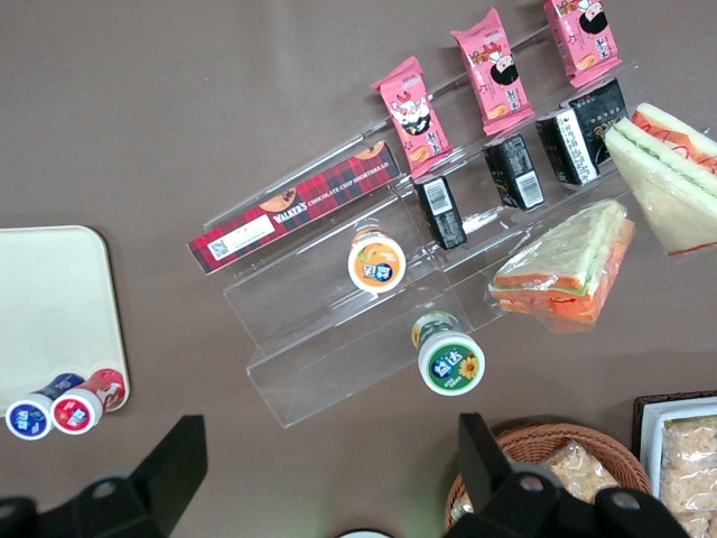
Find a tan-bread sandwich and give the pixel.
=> [566, 270]
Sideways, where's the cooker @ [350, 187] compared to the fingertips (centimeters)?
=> No cooker visible
